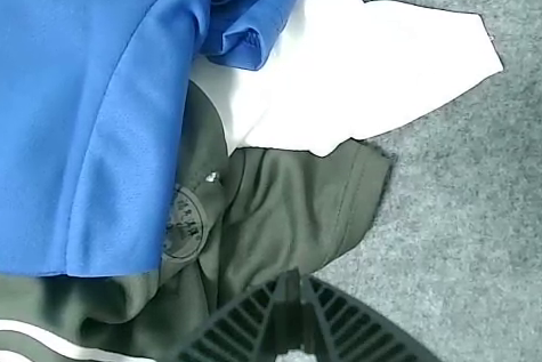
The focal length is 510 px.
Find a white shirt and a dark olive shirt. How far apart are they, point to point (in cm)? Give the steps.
White shirt: pixel (355, 71), depth ≈ 25.3 cm
Dark olive shirt: pixel (274, 208), depth ≈ 25.9 cm
Gap in the image plane ≈ 7.9 cm
Depth gap = 25.9 − 25.3 = 0.6 cm
Straight-line distance = √(gap in the image plane² + depth gap²) = √(7.9² + 0.6²) = 7.9 cm
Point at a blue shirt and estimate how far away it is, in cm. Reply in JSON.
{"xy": [81, 96], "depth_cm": 19.8}
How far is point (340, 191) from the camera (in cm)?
25.7
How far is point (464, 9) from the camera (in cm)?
26.1
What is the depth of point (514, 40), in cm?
25.7
